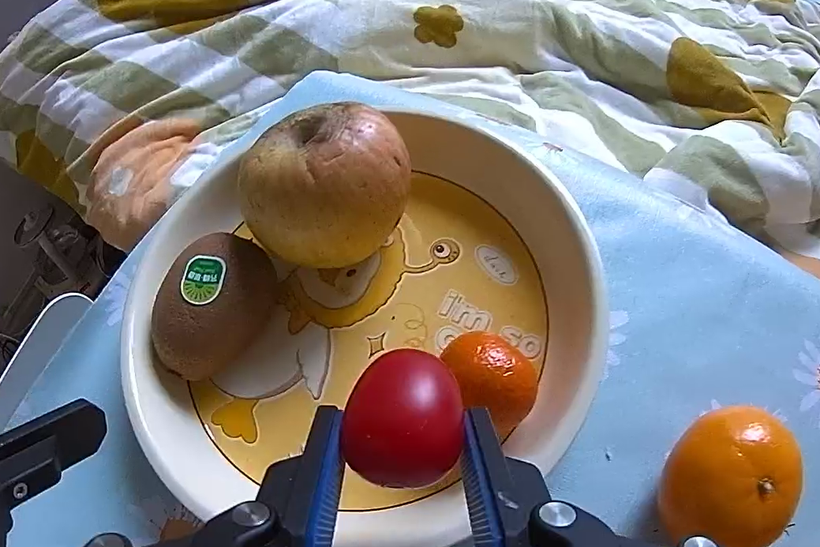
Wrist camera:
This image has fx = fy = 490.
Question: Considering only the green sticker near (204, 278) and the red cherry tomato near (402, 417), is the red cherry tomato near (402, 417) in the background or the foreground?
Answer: The foreground.

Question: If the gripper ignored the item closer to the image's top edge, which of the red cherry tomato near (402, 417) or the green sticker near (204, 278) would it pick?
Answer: The red cherry tomato.

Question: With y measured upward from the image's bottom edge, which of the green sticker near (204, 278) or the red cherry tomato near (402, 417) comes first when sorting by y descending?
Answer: The green sticker.

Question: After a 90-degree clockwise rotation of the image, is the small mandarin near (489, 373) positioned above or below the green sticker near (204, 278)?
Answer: Below.

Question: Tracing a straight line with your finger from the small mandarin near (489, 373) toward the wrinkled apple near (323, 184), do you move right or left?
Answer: Left.

